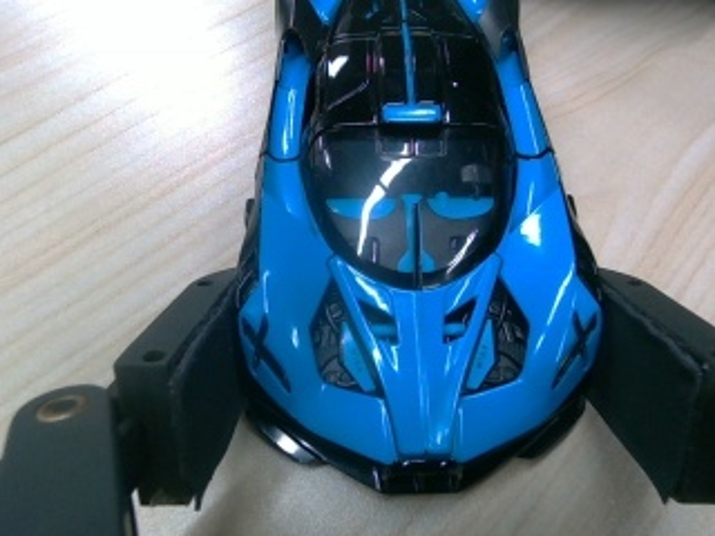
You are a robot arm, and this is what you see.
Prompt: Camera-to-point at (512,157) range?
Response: Around 9.0 cm

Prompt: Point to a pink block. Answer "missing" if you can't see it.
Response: missing

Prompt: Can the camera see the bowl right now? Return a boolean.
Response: False

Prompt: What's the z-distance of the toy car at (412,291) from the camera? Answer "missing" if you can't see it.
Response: Around 7.9 cm

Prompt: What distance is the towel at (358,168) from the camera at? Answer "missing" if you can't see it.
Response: missing

